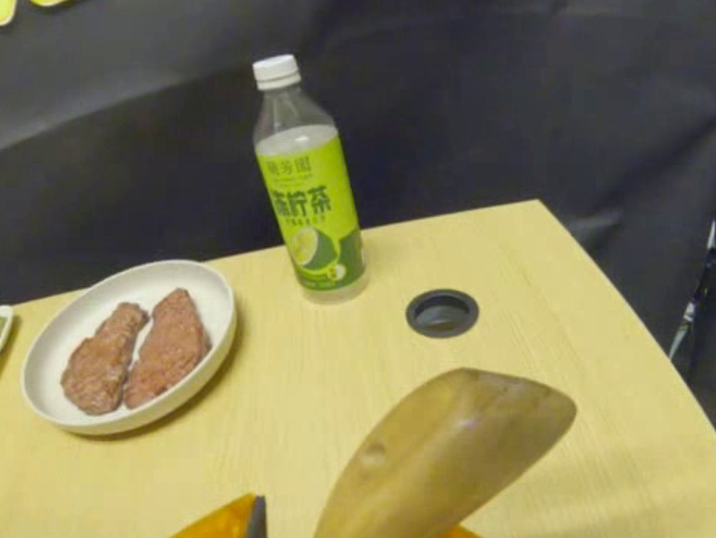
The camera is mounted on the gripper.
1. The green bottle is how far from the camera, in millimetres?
327
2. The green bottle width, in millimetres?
59
